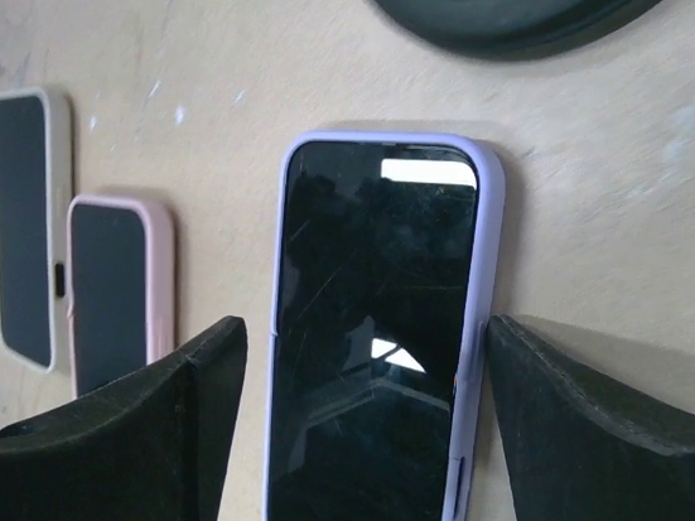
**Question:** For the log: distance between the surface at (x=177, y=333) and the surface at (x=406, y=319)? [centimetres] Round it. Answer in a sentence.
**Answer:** Measured in 3D, the distance from the surface at (x=177, y=333) to the surface at (x=406, y=319) is 13cm.

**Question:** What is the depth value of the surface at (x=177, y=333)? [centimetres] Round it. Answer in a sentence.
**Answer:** The range from the camera to the surface at (x=177, y=333) is 24cm.

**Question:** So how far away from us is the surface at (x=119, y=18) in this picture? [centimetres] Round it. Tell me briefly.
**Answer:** The camera is separated from the surface at (x=119, y=18) by 25cm.

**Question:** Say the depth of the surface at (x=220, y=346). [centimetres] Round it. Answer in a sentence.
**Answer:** From where the picture was taken, the surface at (x=220, y=346) is about 12cm away.

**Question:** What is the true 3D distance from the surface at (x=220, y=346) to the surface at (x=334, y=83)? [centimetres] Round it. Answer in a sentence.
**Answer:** The distance of the surface at (x=220, y=346) from the surface at (x=334, y=83) is about 10cm.

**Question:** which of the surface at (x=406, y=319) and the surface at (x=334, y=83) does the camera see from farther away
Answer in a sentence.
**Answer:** Comparing the surface at (x=406, y=319) with the surface at (x=334, y=83), the object at greater depth is the surface at (x=334, y=83).

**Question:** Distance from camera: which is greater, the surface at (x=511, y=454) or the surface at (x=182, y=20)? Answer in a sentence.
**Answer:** For the surface at (x=511, y=454) versus the surface at (x=182, y=20), the deeper object is the surface at (x=182, y=20).

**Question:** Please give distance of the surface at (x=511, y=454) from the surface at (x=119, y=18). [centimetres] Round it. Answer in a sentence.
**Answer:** A string stretched from the surface at (x=511, y=454) to the surface at (x=119, y=18) would measure 25cm.

